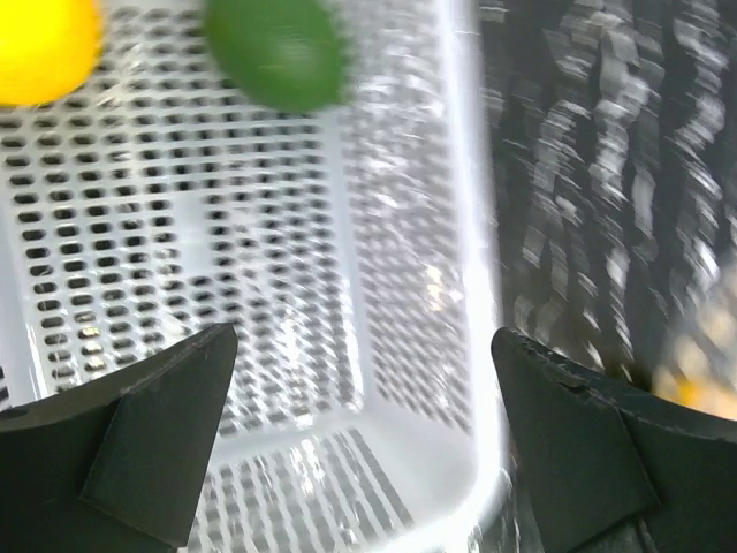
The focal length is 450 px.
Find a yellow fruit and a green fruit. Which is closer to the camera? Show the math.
Yellow fruit: pixel (50, 37), depth ≈ 17.6 cm
Green fruit: pixel (280, 48), depth ≈ 21.7 cm
Depths: 17.6 < 21.7
Answer: yellow fruit
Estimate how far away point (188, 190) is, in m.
0.26
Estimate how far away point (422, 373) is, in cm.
26.6
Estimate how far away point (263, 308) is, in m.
0.28
